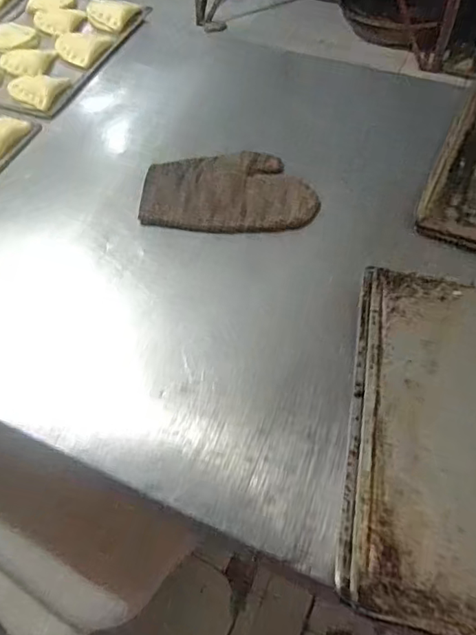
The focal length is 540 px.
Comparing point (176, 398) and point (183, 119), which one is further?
point (183, 119)

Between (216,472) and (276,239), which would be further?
(276,239)

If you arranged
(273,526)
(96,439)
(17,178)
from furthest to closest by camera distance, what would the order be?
(17,178), (96,439), (273,526)

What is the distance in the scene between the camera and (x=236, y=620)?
4.352 feet

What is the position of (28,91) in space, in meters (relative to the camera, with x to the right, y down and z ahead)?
(-0.453, -0.489, 1.103)

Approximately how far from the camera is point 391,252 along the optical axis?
32.57 inches

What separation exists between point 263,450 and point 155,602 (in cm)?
86.6

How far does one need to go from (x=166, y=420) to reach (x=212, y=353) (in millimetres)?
113

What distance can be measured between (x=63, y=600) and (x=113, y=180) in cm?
70.0

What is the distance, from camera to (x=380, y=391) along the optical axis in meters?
0.62

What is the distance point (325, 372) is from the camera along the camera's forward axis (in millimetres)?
731

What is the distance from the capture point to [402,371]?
2.104 feet

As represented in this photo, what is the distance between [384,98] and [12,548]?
3.622 feet

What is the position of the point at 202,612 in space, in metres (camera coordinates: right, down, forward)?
(-0.087, 0.690, 1.333)

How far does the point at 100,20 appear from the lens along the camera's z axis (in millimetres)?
1224

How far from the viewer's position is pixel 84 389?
73.7 cm

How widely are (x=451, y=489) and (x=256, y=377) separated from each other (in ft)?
0.90

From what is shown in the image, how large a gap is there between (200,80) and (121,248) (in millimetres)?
503

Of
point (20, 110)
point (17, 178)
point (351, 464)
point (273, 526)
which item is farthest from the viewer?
point (20, 110)

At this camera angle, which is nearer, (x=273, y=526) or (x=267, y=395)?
(x=273, y=526)

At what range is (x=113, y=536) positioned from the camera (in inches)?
35.81

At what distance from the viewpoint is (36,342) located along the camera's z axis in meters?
0.78

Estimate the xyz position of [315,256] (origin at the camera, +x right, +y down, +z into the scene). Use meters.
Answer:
(0.121, -0.097, 0.846)
